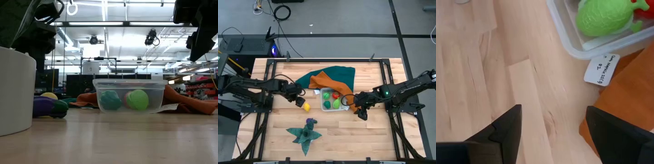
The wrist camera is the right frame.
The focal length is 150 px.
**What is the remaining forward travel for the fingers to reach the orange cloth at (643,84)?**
2.1 inches.

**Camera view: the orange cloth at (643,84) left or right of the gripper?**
Right.

